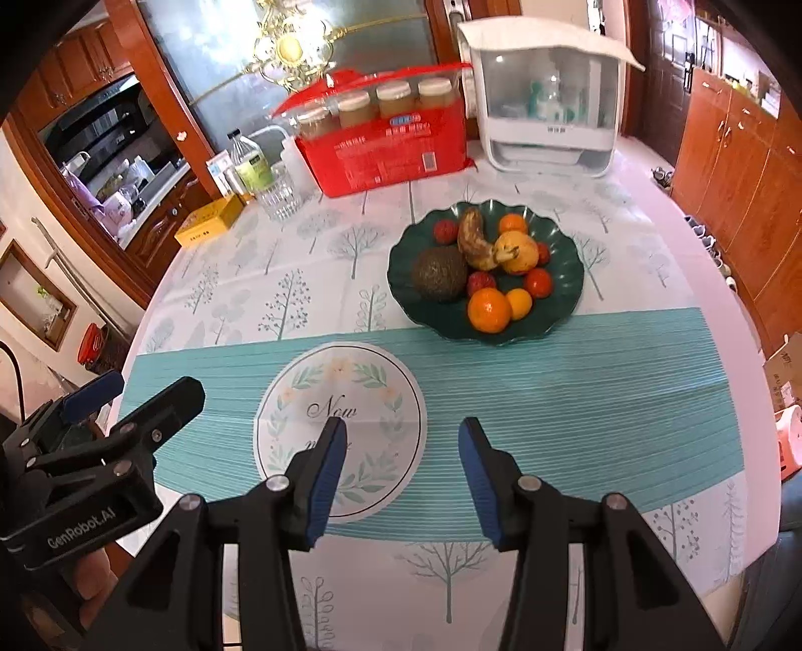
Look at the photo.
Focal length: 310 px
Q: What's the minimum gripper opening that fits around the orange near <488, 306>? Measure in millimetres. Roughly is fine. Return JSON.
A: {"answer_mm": 45}
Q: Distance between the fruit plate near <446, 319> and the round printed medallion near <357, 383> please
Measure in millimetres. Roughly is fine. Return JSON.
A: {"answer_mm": 120}
